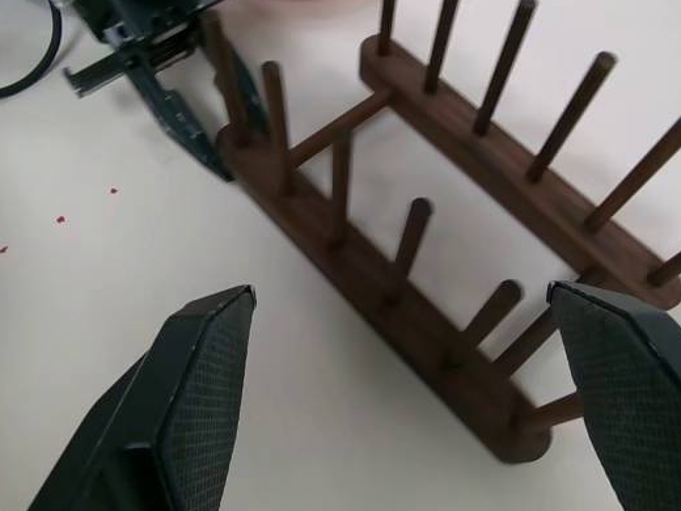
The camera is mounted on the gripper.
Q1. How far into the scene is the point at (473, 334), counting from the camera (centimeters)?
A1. approx. 20.2 centimeters

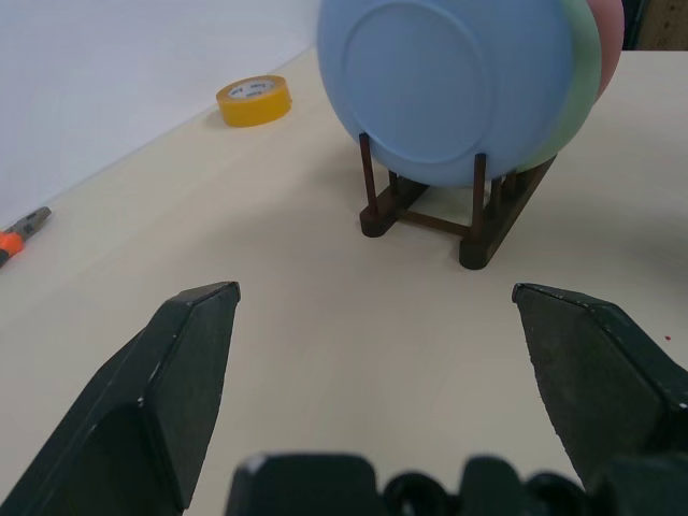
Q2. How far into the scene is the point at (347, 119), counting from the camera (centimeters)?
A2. approx. 31.7 centimeters

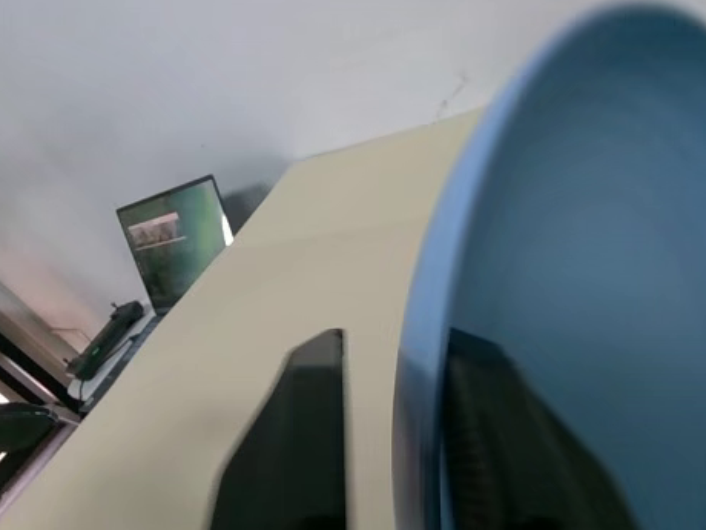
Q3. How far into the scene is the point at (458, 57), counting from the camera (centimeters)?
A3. approx. 63.3 centimeters

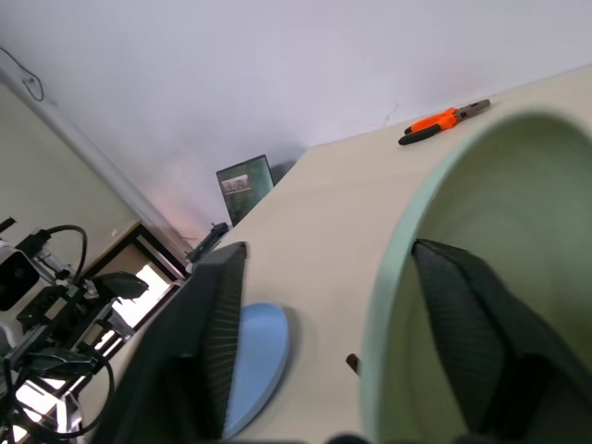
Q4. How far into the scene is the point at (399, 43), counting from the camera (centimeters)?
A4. approx. 59.7 centimeters

